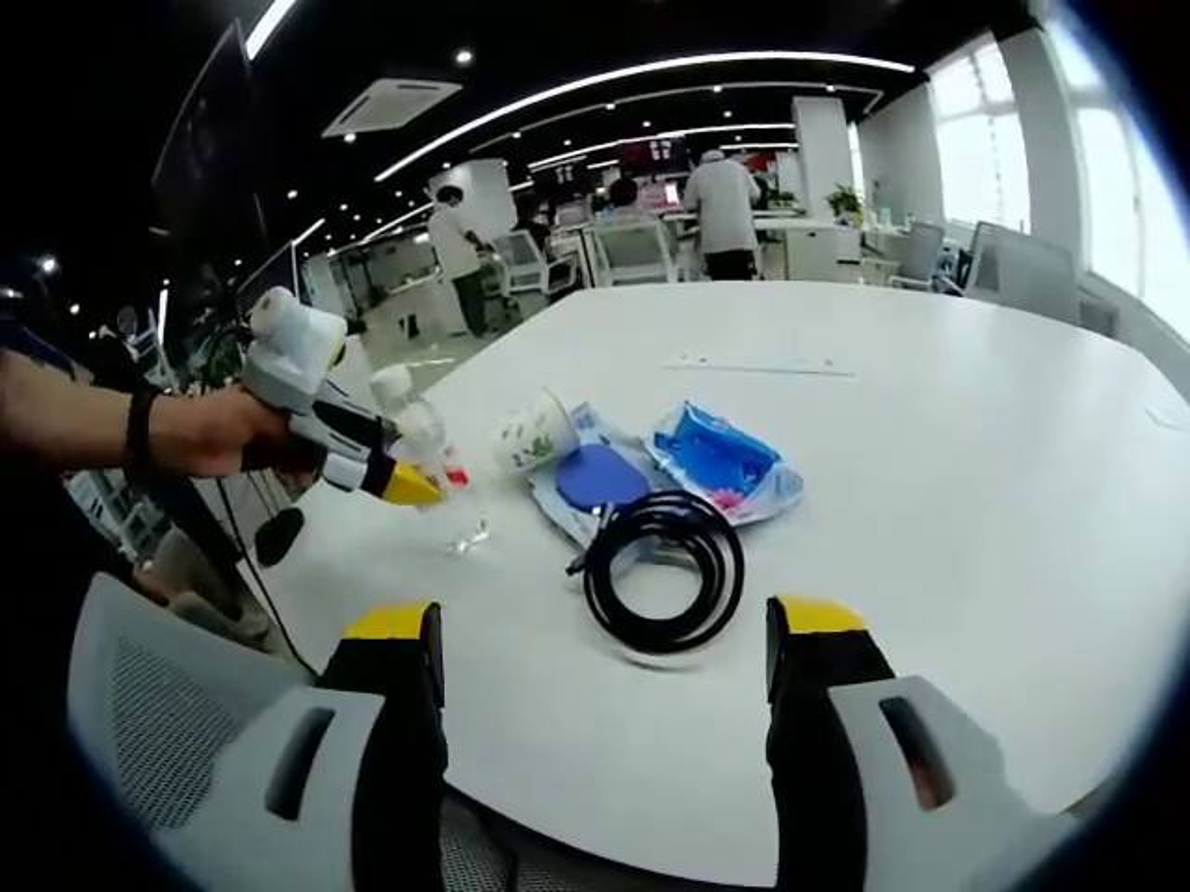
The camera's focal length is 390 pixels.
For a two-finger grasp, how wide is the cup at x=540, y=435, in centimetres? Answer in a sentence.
In reality, the cup at x=540, y=435 is 5.9 centimetres wide.

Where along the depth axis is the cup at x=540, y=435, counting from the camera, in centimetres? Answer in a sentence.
The z-distance from the camera to the cup at x=540, y=435 is 38.1 centimetres.

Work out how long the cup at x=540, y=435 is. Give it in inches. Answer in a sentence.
The physical length of the cup at x=540, y=435 comes to roughly 3.4 inches.

